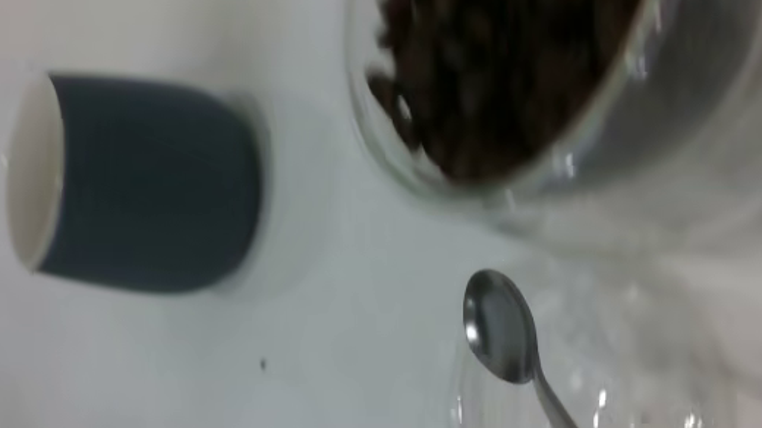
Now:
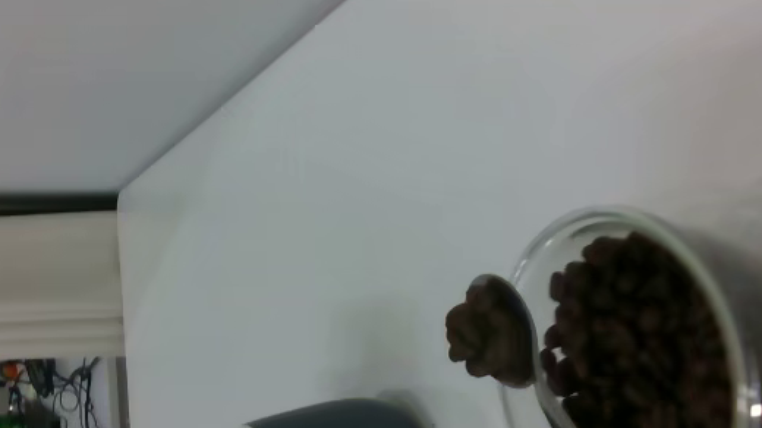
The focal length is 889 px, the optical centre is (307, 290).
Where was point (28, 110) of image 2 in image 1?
out of view
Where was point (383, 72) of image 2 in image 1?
out of view
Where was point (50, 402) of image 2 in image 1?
out of view
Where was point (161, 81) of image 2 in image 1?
out of view
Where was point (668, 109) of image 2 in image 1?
out of view
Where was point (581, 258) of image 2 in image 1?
out of view
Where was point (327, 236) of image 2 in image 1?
out of view
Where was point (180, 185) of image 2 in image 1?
out of view
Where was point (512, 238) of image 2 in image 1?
out of view
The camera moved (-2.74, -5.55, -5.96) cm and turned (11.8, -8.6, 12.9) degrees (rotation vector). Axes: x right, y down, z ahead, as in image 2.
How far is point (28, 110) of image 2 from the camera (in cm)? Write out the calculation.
In image 1: out of view, so can't triangulate
Depth by eye ~ 69.4 cm
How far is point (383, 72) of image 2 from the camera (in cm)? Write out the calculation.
In image 1: out of view, so can't triangulate
Depth by eye ~ 46.8 cm
